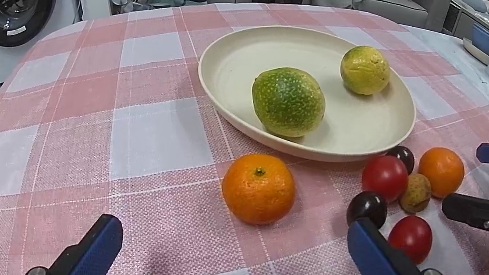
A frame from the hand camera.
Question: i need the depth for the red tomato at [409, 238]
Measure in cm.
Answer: 11.5 cm.

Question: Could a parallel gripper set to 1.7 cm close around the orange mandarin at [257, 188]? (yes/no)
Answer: No.

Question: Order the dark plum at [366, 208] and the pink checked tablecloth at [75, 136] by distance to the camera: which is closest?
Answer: The dark plum.

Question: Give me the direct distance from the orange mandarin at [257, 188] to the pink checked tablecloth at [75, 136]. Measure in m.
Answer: 0.153 m.

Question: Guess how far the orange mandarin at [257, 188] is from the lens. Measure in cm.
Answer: 13.1 cm.

